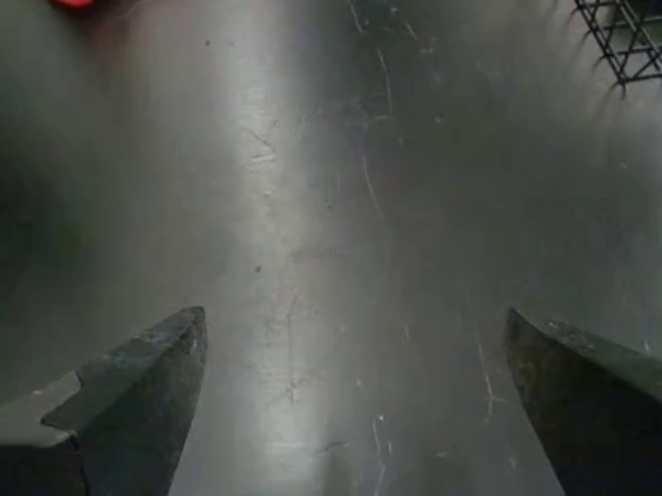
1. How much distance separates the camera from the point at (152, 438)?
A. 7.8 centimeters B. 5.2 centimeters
A
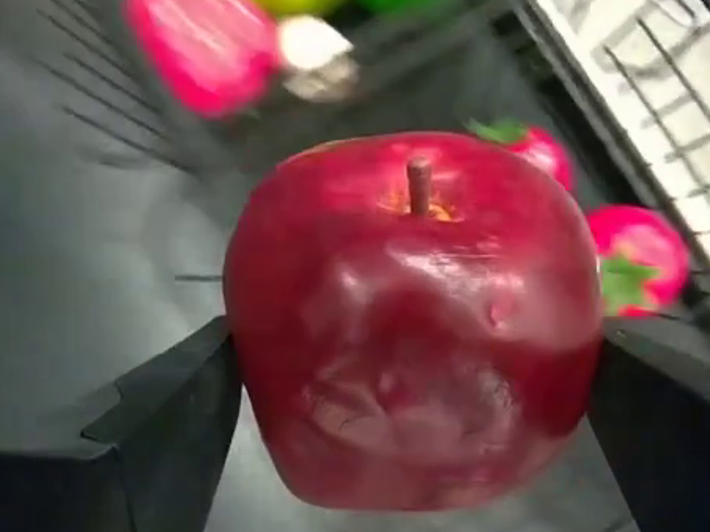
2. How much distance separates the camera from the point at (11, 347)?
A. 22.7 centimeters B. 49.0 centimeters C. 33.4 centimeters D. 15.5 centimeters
C
